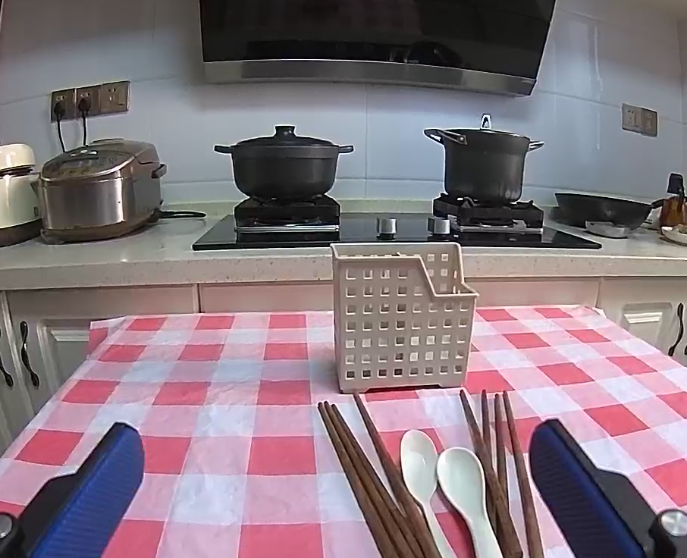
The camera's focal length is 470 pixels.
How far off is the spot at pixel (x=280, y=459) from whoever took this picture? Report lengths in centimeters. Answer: 37.3 cm
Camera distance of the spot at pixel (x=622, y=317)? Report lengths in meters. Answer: 0.851 m
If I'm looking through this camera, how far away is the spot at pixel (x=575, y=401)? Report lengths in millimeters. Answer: 454 mm
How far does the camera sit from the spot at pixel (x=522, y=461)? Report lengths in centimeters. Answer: 35.6 cm
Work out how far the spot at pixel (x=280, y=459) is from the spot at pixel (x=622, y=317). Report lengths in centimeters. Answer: 80.0 cm
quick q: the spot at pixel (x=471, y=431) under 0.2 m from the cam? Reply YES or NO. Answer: NO
